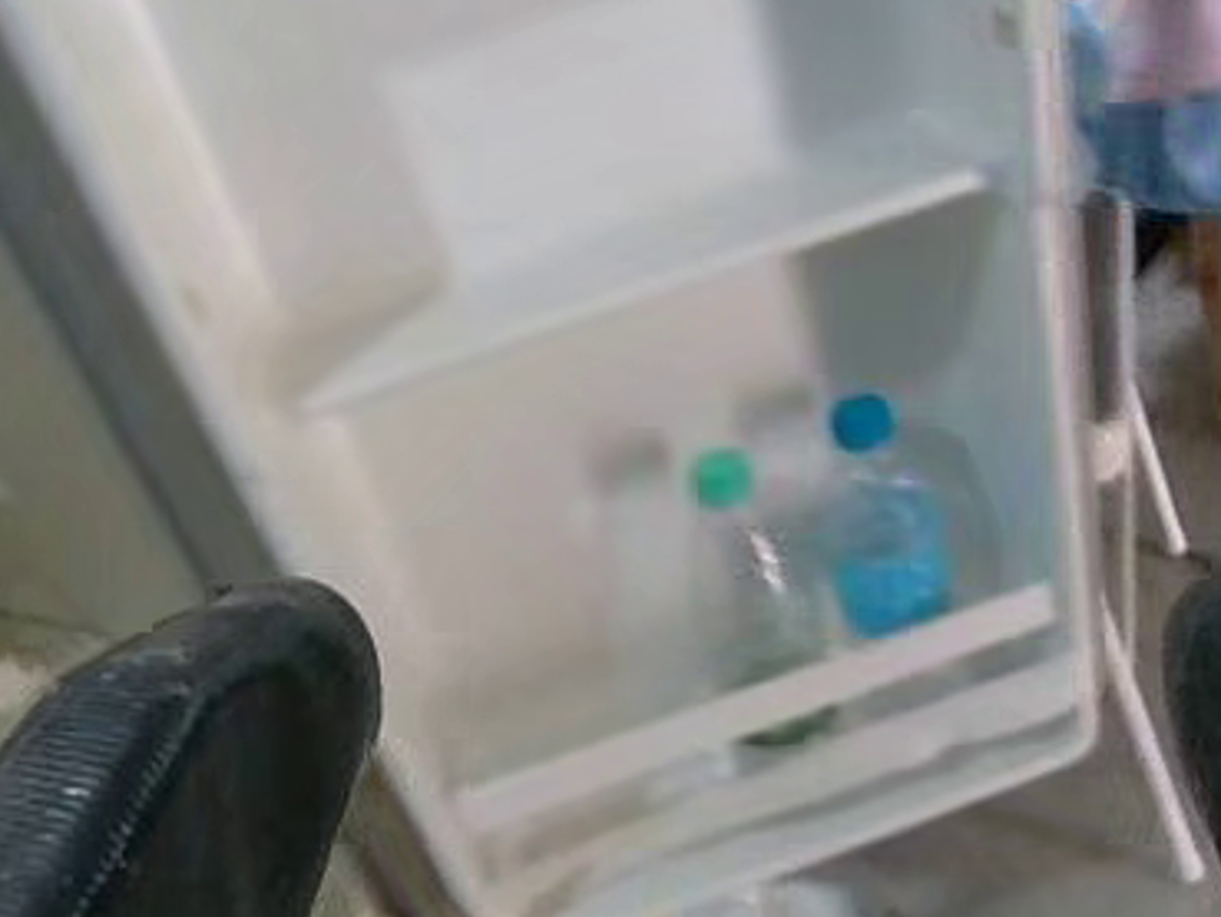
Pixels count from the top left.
**Looking at a transparency of this image from its reverse side, is the blue-capped bottle at (x=885, y=531) to the right or left?
[a] right
[b] left**
b

**In which direction, right or left, would the blue-capped bottle at (x=885, y=531) travel across the frame if it were brought toward the middle?
[a] right
[b] left**
b

